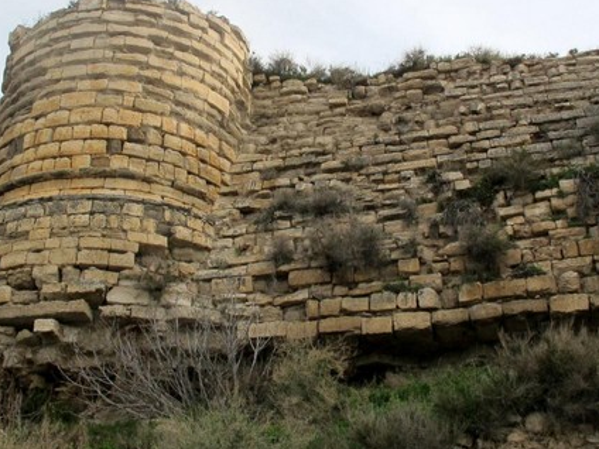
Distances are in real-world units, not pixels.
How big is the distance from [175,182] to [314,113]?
93.7 inches

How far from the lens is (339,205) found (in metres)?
10.1

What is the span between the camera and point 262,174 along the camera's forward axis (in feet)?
36.0

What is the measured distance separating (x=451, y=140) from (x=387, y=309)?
2.74 metres

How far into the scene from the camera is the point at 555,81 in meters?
11.2

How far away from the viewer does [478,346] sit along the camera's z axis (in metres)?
8.60

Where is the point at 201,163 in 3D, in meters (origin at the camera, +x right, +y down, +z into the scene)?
(-1.07, -0.67, 10.71)

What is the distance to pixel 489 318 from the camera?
8423mm

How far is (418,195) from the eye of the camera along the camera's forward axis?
10.1 metres

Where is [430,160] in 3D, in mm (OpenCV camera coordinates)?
(1403, -691, 10527)

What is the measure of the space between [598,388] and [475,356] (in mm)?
1892

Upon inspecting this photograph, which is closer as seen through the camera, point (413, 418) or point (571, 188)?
point (413, 418)

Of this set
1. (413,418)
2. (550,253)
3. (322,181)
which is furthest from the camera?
(322,181)

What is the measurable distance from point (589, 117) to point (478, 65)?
5.72 ft

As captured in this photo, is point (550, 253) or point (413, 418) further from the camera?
point (550, 253)

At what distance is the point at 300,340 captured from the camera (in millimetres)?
8738

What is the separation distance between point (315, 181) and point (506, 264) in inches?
105

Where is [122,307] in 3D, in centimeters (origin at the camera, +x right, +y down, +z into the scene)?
(-161, 75, 894)

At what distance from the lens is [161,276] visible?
9315mm

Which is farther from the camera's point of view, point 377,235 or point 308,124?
point 308,124

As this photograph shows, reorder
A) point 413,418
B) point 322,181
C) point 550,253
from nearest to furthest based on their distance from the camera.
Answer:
point 413,418 → point 550,253 → point 322,181

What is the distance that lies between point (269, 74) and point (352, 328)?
16.4ft

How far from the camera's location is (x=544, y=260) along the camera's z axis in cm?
877
